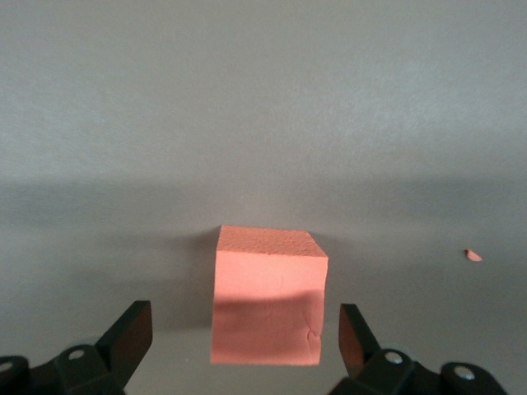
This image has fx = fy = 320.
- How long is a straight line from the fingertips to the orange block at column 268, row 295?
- 0.019 meters from the fingertips.
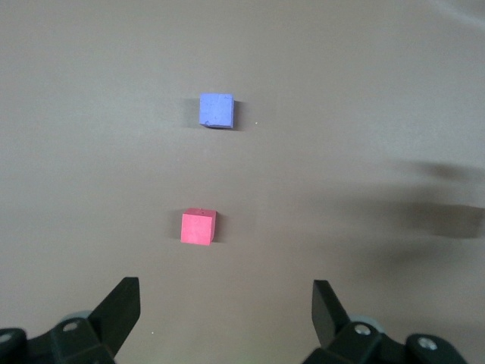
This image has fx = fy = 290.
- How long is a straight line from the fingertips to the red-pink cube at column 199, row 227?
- 0.431 meters from the fingertips.
